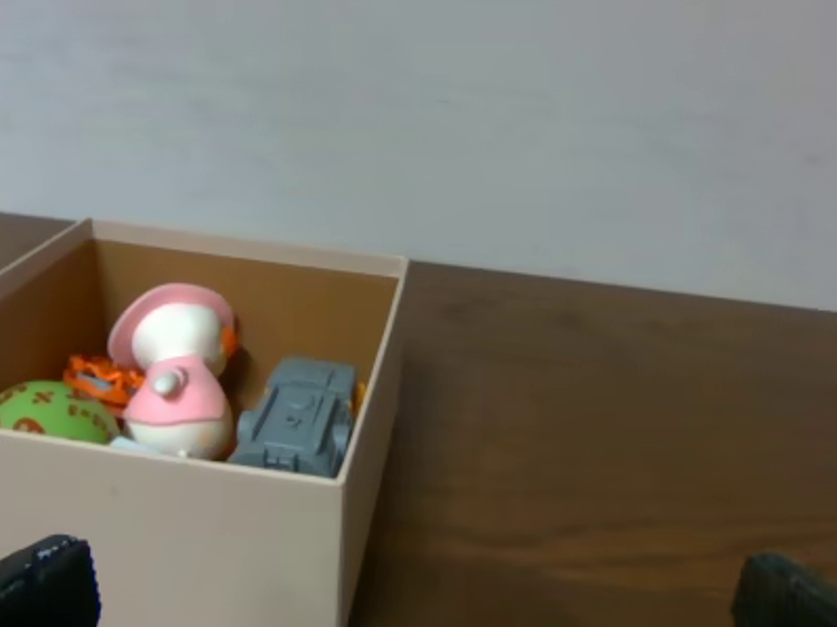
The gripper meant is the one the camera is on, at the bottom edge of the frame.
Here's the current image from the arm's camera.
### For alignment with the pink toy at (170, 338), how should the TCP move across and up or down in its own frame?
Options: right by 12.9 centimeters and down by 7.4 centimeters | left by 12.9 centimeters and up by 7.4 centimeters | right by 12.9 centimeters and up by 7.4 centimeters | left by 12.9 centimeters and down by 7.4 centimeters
left by 12.9 centimeters and down by 7.4 centimeters

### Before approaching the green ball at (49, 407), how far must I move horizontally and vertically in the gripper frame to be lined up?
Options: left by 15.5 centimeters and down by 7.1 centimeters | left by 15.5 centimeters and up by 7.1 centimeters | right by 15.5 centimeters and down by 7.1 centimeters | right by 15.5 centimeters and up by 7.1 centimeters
left by 15.5 centimeters and down by 7.1 centimeters

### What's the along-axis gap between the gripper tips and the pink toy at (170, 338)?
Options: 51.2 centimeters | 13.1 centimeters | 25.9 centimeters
25.9 centimeters

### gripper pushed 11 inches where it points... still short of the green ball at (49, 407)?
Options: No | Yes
No

